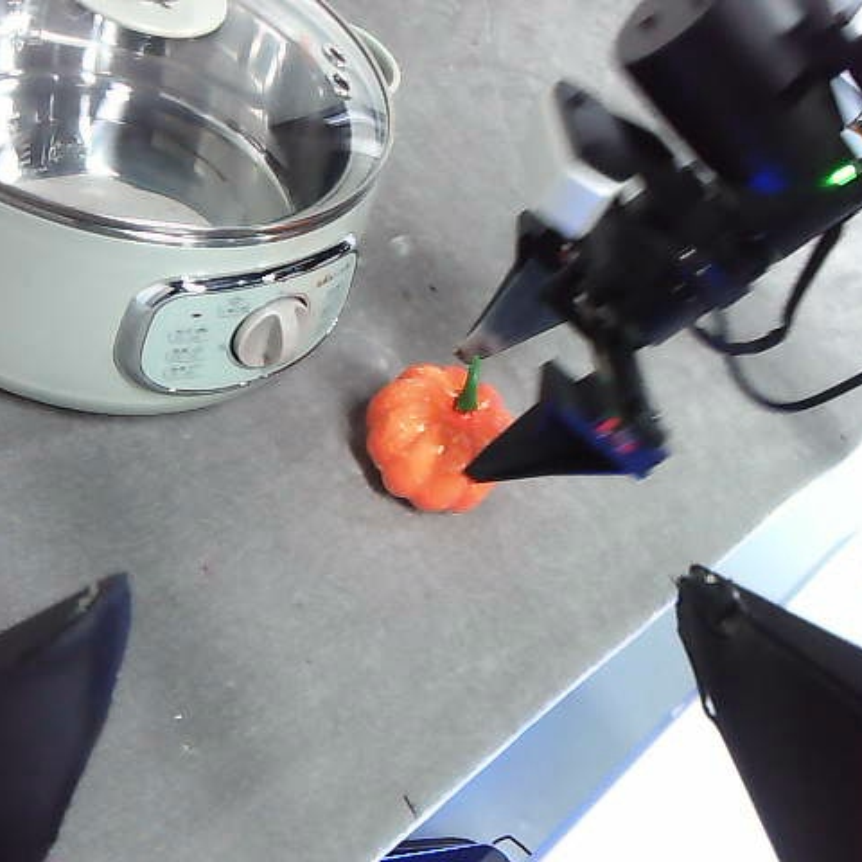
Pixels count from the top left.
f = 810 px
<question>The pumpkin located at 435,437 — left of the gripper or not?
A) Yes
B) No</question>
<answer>B)</answer>
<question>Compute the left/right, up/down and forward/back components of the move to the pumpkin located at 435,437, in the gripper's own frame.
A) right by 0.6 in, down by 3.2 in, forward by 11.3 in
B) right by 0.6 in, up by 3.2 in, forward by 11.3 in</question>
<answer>A)</answer>
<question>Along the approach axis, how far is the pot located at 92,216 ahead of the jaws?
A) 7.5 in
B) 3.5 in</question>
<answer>A)</answer>
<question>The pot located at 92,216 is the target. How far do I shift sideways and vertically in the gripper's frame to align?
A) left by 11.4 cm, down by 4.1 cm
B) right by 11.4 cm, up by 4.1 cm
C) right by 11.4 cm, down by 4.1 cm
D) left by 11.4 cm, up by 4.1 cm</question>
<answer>D)</answer>
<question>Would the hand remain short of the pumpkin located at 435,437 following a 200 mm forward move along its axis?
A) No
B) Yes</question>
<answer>B)</answer>
